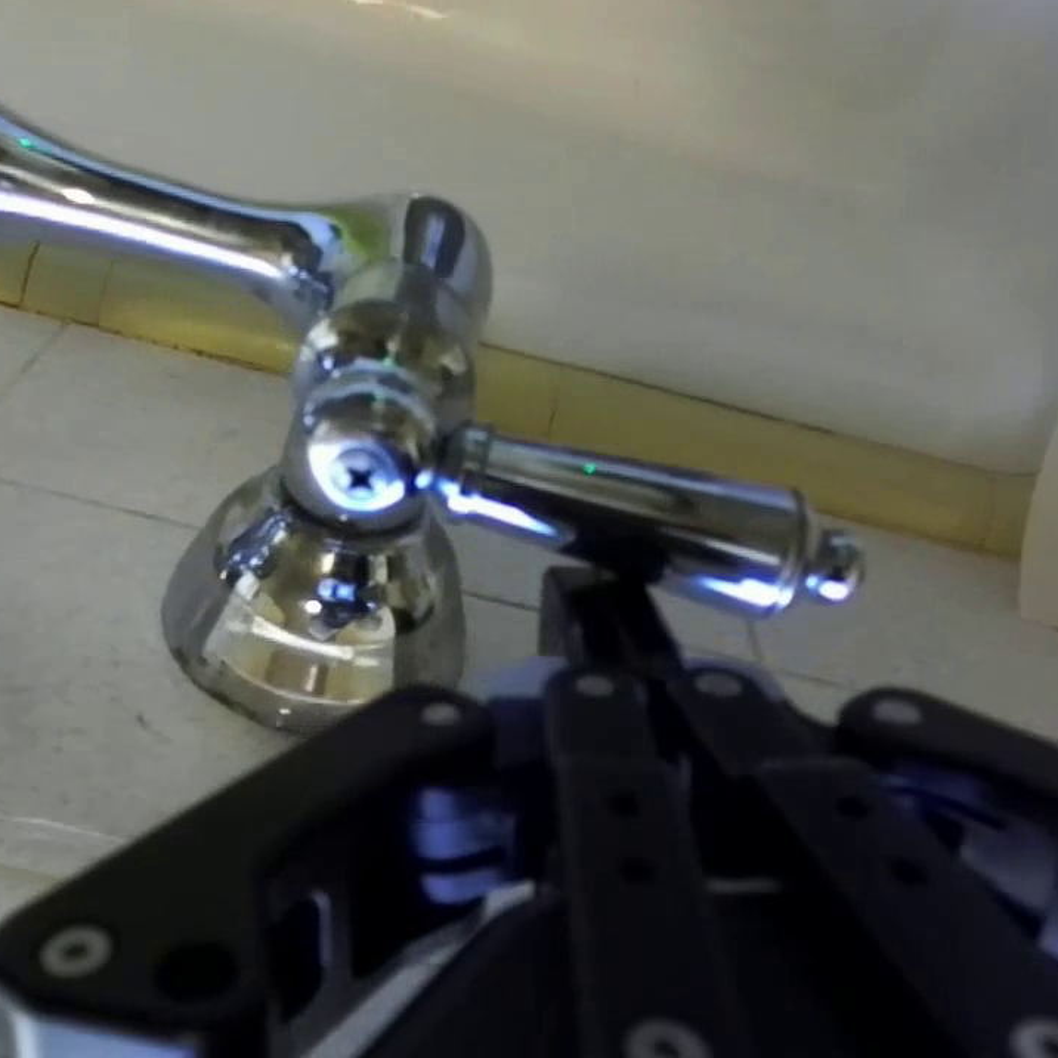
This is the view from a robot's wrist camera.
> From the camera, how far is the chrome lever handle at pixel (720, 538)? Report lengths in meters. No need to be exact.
0.15 meters
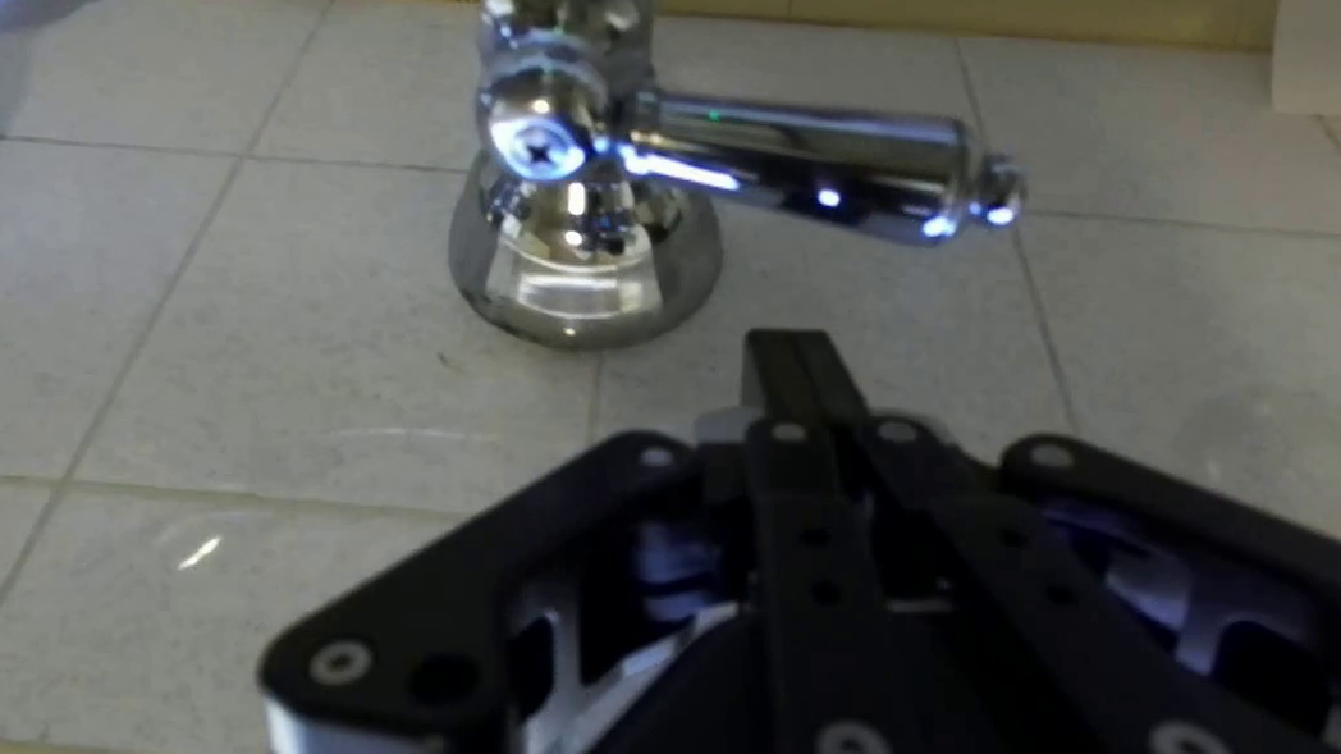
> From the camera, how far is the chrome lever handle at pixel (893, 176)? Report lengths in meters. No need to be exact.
0.14 meters
